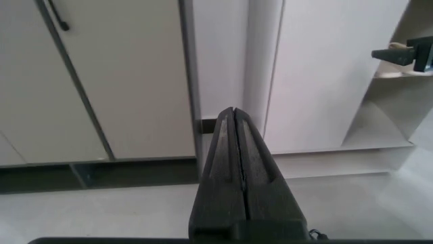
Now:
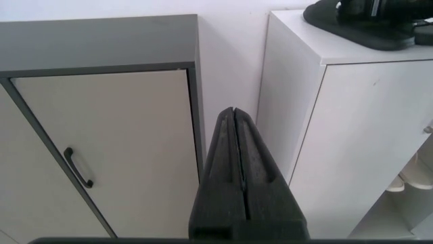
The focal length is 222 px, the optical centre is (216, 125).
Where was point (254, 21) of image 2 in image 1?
out of view
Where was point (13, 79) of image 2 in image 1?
out of view
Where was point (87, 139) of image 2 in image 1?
out of view
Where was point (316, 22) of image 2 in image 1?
out of view
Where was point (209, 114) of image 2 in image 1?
[199, 15]
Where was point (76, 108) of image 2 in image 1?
out of view
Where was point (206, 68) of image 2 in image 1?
out of view
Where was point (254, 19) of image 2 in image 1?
out of view
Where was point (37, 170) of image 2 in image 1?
out of view
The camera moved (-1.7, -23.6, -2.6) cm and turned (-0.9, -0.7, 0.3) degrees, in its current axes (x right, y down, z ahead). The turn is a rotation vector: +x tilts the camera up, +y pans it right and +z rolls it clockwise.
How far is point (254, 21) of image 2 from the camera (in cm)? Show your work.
In image 1: out of view, so can't triangulate
Estimated depth ≈ 39.3 cm
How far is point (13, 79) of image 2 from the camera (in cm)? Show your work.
In image 1: out of view, so can't triangulate
Estimated depth ≈ 21.8 cm
